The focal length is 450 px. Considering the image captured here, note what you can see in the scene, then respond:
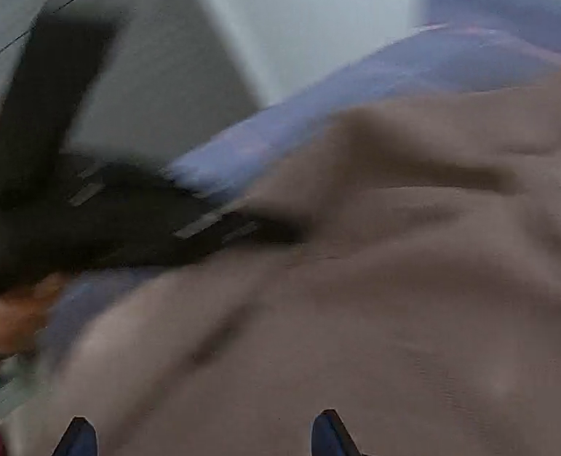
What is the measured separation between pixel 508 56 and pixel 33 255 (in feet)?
1.665

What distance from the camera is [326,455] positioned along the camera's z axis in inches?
4.01

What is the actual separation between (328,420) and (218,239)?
0.120m

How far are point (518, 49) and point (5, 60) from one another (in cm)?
136.8

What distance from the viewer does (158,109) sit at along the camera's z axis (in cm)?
145.3

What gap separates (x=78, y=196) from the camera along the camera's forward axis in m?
0.184

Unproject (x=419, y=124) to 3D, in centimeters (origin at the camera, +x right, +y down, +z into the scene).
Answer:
(9.6, -7.3, 29.4)

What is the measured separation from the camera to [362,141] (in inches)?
11.54

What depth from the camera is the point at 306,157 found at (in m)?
0.294

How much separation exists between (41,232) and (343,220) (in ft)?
0.576

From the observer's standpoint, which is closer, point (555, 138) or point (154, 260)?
point (154, 260)

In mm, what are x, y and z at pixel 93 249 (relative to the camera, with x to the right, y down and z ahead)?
(-80, 8, 181)

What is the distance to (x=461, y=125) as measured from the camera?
0.963 ft

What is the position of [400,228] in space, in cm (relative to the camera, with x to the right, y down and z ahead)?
(7.1, -0.2, 26.0)

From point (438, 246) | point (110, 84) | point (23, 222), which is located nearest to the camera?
point (23, 222)

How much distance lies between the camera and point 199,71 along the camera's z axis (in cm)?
144.3

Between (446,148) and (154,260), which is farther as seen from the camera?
(446,148)

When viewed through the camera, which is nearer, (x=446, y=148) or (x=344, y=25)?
(x=446, y=148)

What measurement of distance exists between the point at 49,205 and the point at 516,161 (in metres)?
0.271

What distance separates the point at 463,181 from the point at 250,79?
1.365 metres

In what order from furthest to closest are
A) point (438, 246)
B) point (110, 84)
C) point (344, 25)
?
point (110, 84) > point (344, 25) > point (438, 246)

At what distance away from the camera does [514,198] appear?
24.9 centimetres

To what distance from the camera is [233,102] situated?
1550 mm
